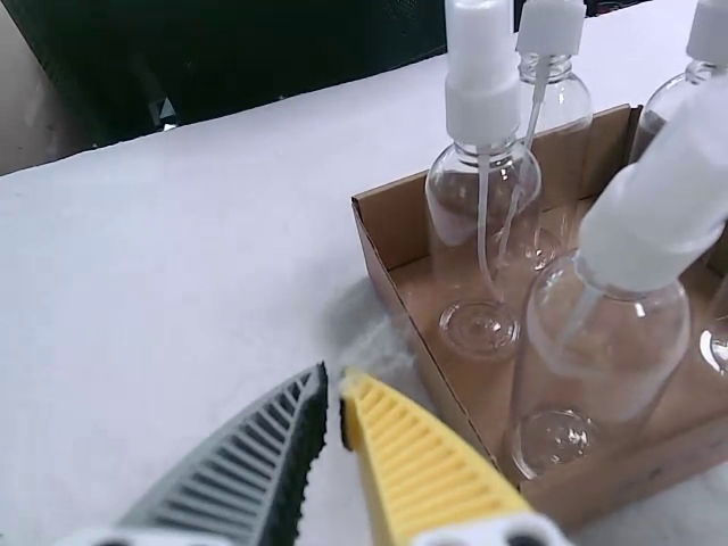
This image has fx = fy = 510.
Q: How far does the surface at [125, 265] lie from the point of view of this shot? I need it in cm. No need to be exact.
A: 30 cm.
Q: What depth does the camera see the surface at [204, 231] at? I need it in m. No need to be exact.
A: 0.31 m.
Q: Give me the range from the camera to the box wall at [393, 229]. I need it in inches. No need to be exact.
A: 10 in.
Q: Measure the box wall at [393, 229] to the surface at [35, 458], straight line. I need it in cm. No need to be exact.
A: 19 cm.
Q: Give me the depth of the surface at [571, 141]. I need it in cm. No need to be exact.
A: 22 cm.
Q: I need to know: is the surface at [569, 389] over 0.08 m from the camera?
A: Yep.
